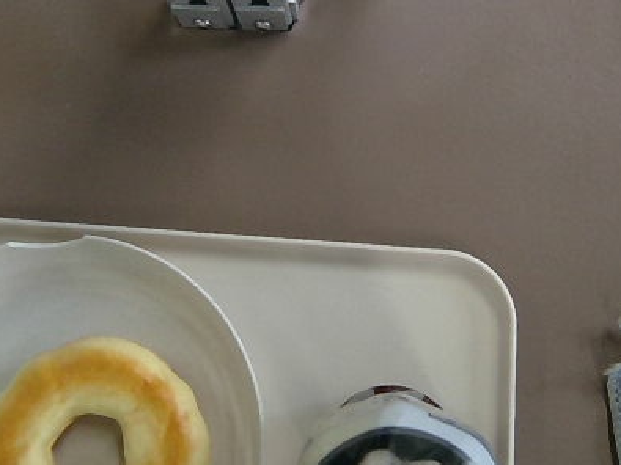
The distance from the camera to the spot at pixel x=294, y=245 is 14.5 in.
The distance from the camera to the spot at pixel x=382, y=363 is 14.0 in.
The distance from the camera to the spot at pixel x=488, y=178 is 14.6 in.
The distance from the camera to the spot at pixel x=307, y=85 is 15.3 in.
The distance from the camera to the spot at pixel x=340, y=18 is 15.6 in.
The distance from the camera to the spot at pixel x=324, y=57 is 15.4 in.
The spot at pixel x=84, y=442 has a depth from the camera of 13.9 in.
